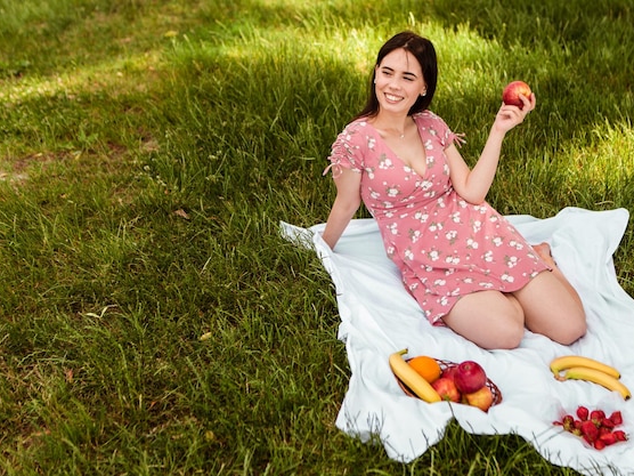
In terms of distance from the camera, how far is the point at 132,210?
13.1 ft

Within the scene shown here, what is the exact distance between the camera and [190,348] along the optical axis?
3.03 metres

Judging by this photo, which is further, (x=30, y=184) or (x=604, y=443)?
(x=30, y=184)

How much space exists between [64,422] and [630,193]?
10.4 ft

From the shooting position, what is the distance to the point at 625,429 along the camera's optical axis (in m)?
2.66

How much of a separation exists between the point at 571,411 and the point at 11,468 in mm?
2196

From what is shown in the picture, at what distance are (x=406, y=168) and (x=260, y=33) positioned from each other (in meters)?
3.13

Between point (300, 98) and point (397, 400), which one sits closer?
point (397, 400)

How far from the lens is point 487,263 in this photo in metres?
3.22

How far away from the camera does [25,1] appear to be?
24.6 ft

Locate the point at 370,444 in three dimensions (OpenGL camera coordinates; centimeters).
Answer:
(20, -78, -253)

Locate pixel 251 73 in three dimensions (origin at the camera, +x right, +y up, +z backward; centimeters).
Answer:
(-47, 118, -484)

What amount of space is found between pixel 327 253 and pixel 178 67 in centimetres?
277

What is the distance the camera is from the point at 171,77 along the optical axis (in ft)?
17.6

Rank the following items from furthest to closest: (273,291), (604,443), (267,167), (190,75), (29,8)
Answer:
(29,8) > (190,75) > (267,167) > (273,291) > (604,443)

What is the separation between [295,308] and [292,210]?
867mm

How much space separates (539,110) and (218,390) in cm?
302

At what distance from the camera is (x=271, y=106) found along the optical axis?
4.55 m

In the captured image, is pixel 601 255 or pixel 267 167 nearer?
pixel 601 255

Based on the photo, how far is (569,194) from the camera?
402cm

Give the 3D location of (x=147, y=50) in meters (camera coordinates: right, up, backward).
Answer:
(-1.57, 1.73, -6.23)

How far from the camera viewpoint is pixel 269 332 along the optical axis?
10.1ft

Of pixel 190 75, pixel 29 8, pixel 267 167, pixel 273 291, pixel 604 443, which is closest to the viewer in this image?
pixel 604 443
